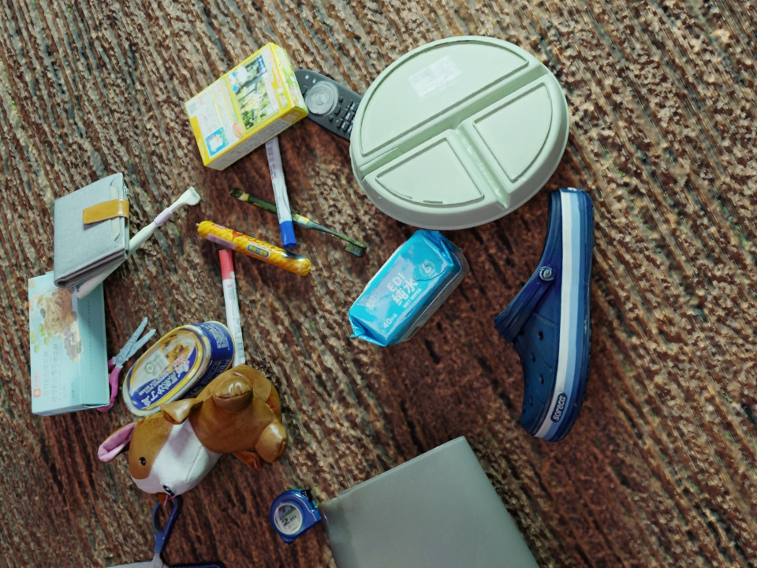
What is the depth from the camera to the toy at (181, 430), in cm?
80.8
